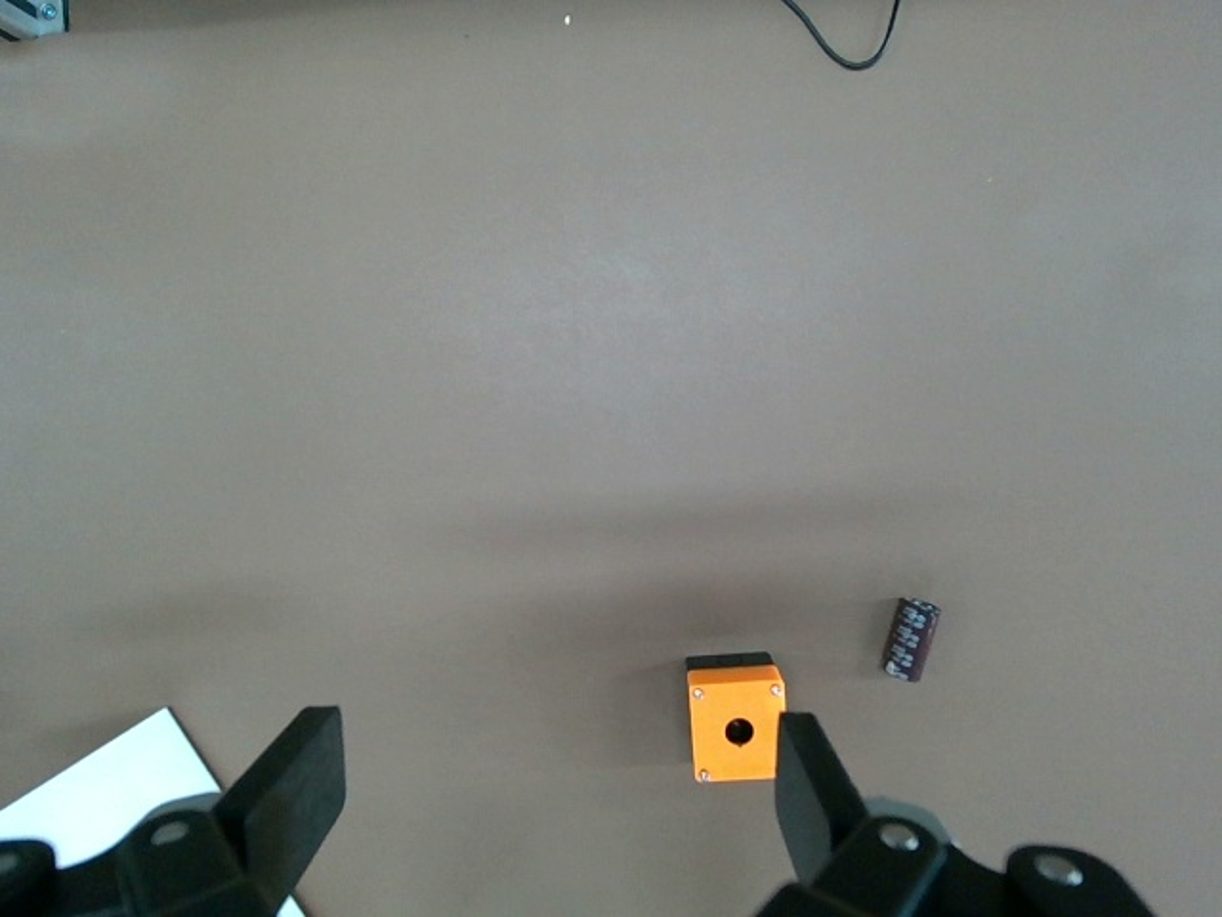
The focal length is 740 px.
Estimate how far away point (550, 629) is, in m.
0.623
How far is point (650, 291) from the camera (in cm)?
59.0
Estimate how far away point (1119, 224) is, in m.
0.567
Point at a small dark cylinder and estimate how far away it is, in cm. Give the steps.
Position in the image: (915, 639)
Endpoints: (897, 679), (920, 600)
Size in pixels = √((920 - 897)² + (679 - 600)²) = 82 px
Actual size ≈ 6.6 cm
Distance = focal length · actual size / size in pixels = 740 · 6.6 / 82 = 59.6 cm
